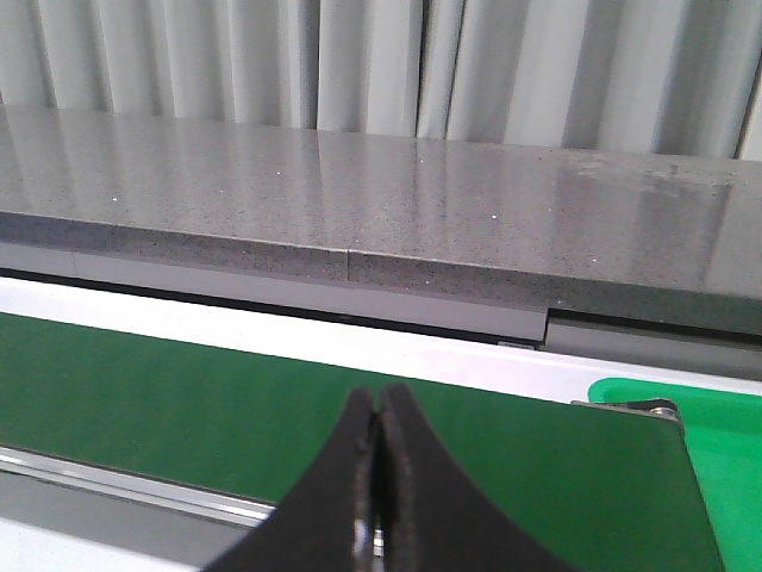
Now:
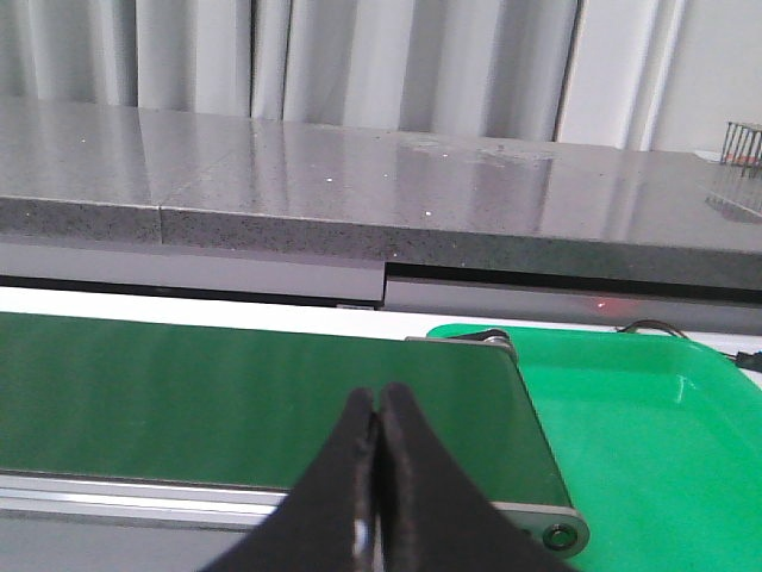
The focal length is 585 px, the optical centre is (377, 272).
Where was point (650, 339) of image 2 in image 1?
out of view
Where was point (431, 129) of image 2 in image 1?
[597, 144]
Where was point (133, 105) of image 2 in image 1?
[314, 126]
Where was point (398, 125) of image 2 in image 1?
[561, 141]
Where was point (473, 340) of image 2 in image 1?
[639, 409]
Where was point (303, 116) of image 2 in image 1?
[466, 133]
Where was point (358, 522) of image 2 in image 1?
on the gripper
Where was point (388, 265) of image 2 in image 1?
[551, 310]
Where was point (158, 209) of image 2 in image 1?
[347, 252]
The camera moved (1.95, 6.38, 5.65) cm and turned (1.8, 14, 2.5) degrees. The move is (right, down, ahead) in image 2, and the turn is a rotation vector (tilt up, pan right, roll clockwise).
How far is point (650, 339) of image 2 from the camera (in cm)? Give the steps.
Match in image 1: out of view, so can't triangulate
Estimated depth ~ 53.1 cm
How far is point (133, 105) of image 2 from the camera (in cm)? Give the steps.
Match in image 1: (314, 126)
Lens distortion: small
With the camera's turn undone = (314, 126) rotated by (-1.8, -14, -2.5) degrees = (157, 144)
Parallax in y = 144 - 105 = 39 px
Pixels from centre = 144 - 272 = -128 px
Depth = (focal length * move down - pixels from centre * move ahead) / parallax = (585 * 6.38 - (-128) * 5.65) / 39 = (3732.3 - (-723.2)) / 39 = 4455.5 / 39 = 114.2 cm
